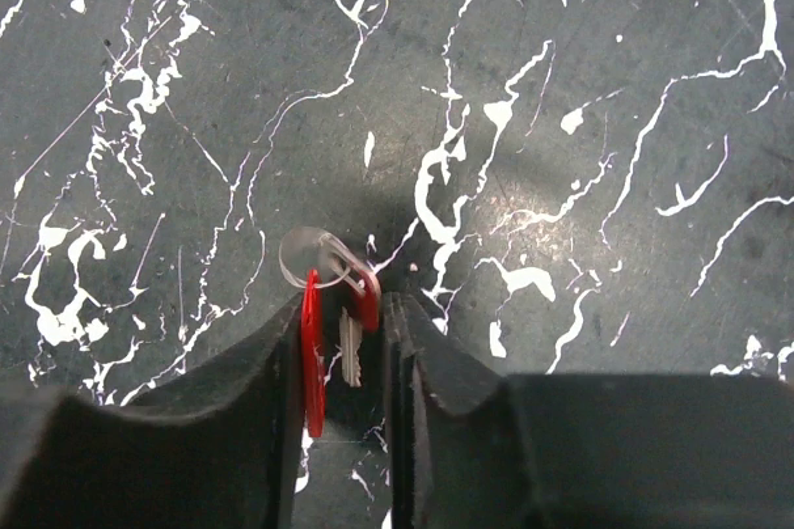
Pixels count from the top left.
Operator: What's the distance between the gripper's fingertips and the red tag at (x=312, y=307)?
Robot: I estimate 0.012 m.
